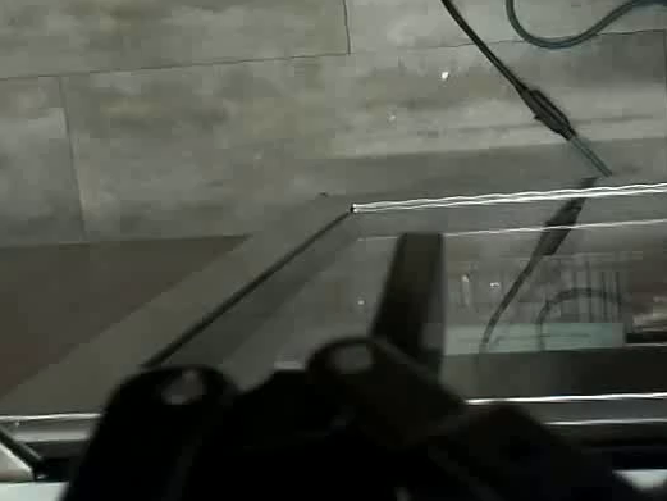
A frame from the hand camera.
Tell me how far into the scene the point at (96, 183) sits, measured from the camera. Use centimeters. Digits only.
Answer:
143.5
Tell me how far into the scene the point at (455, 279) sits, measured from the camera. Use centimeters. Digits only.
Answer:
80.3
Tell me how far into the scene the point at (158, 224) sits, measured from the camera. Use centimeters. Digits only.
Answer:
142.2
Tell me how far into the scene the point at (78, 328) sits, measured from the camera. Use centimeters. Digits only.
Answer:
90.4
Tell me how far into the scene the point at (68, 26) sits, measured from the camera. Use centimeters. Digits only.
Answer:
138.4
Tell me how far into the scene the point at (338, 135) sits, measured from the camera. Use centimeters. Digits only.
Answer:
130.2
